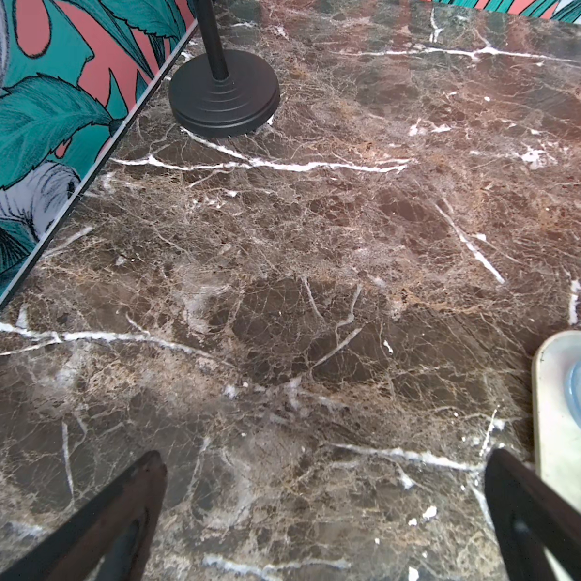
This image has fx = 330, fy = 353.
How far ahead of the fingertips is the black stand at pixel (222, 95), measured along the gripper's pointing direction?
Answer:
30.7cm
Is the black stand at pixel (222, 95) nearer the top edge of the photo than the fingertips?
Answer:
yes
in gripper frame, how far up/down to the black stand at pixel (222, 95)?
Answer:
9.5cm up
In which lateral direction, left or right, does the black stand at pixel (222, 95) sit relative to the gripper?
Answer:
left
